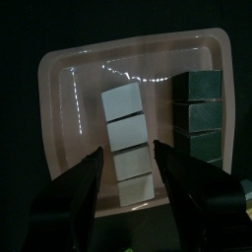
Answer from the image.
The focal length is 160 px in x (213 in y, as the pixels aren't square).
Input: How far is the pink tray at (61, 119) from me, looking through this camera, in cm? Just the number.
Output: 17.1
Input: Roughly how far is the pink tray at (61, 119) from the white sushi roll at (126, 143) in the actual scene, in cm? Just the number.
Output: 8.0
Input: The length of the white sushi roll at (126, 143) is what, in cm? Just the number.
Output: 3.3
